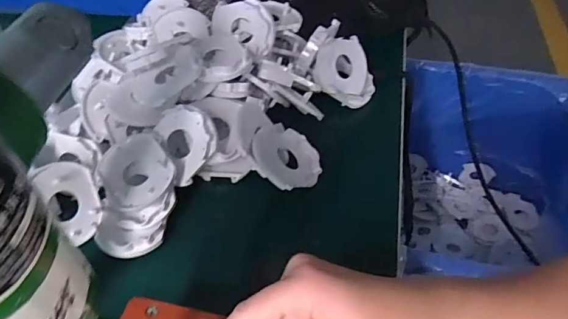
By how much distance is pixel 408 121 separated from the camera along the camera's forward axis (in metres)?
0.889

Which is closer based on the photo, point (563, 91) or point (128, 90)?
point (128, 90)

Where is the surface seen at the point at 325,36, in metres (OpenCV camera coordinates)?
(0.041, -0.126, 0.445)

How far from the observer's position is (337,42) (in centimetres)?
45.3

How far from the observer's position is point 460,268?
54.6 cm

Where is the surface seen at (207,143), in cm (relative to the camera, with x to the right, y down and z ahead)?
(-6.5, -1.4, 36.8)

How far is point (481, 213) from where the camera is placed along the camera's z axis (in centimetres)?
90.9

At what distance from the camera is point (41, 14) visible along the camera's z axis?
5.86 inches

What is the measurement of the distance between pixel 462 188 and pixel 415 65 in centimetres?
30.5

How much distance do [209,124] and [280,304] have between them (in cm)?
19.9

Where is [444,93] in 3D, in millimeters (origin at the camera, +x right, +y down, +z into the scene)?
(300, -125, 836)

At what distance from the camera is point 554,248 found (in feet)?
2.750

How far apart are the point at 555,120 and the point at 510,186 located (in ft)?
0.603

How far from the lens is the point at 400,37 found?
60.3 cm

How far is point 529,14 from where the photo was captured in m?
0.889

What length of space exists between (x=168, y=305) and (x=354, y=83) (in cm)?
31.2

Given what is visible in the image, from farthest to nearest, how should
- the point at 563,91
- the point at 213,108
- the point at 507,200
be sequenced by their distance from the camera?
the point at 507,200
the point at 563,91
the point at 213,108

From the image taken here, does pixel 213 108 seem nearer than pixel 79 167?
No

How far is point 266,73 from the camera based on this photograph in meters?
0.446

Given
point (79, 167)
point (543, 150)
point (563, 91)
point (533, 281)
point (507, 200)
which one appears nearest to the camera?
point (533, 281)

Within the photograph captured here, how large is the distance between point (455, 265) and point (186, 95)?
38.0 cm

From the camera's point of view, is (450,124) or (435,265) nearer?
(435,265)

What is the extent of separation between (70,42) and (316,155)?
296 mm
